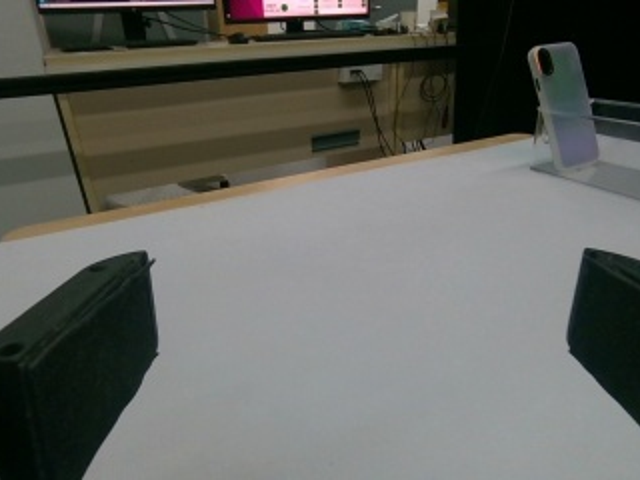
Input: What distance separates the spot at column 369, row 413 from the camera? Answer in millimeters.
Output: approximately 205 mm
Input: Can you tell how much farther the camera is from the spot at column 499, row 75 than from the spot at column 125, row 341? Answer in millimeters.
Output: approximately 1372 mm
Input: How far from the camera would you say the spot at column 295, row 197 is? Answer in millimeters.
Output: approximately 476 mm
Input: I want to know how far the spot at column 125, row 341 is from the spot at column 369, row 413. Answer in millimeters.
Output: approximately 152 mm
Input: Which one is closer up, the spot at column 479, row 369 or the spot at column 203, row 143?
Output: the spot at column 479, row 369
